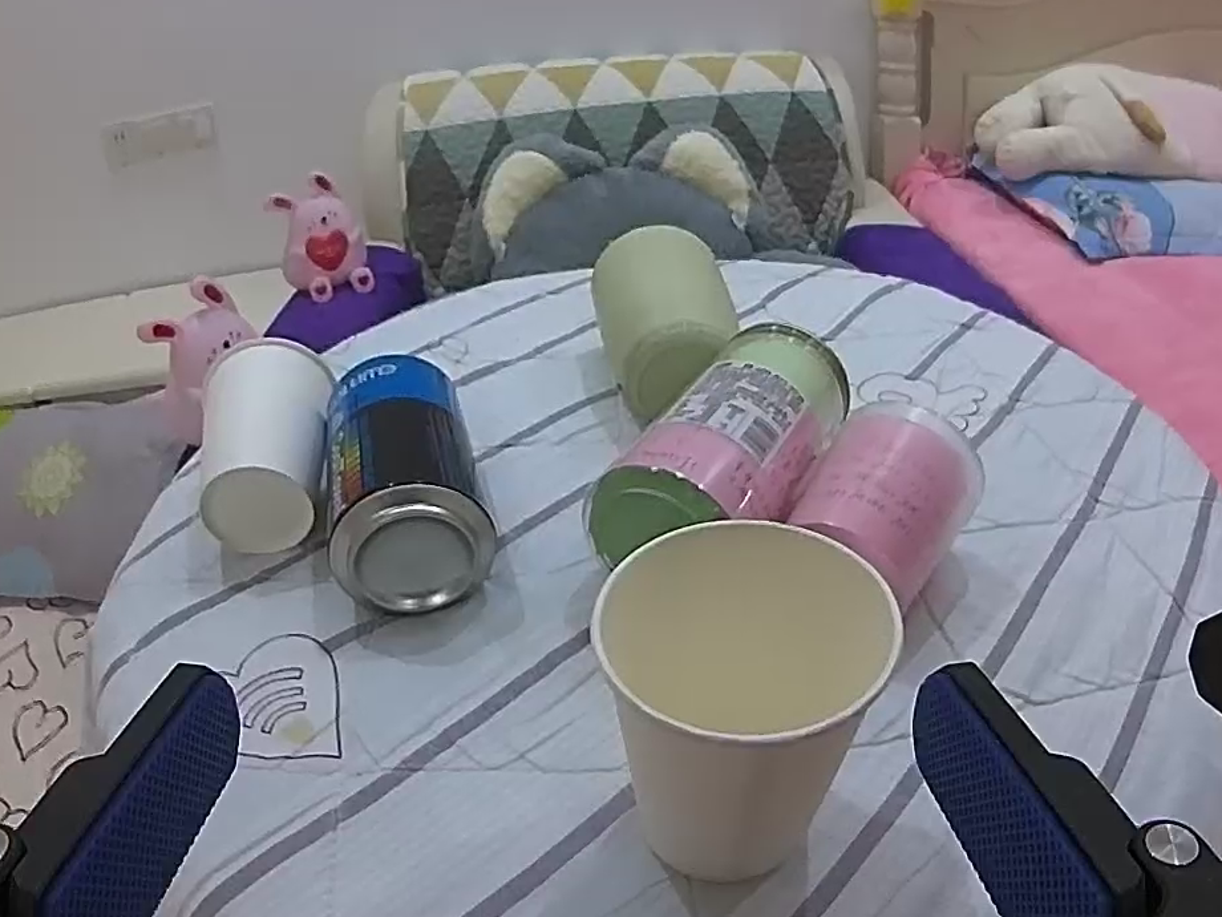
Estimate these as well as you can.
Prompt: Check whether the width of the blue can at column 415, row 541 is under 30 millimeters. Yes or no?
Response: no

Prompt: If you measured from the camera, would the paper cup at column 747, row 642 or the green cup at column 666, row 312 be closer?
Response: the paper cup

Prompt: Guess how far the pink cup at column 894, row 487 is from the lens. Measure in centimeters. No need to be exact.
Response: 27 centimeters

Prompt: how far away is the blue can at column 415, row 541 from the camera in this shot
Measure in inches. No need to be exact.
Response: 12 inches

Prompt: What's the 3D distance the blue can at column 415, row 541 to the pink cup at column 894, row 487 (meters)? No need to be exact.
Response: 0.17 meters

